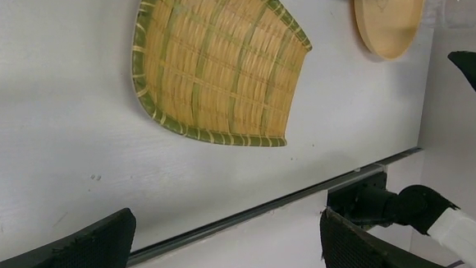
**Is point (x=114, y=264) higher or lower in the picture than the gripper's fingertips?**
Point (x=114, y=264) is lower in the picture.

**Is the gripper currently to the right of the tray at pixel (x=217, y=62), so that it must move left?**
Yes.

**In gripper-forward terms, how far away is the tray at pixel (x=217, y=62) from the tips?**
8.5 inches ahead.

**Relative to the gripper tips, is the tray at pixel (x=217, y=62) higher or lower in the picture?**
The tray at pixel (x=217, y=62) is higher in the picture.

